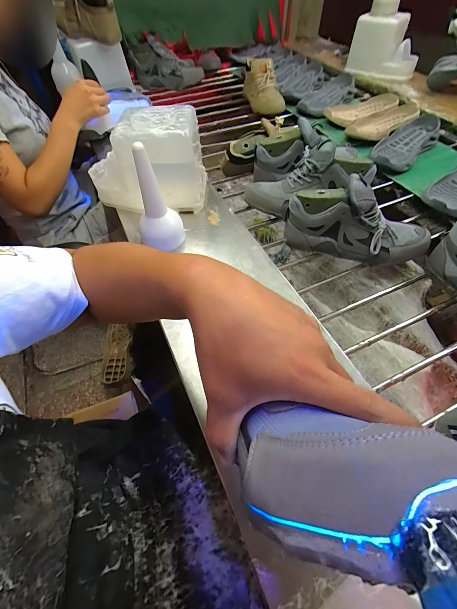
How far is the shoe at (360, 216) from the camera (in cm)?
51.3
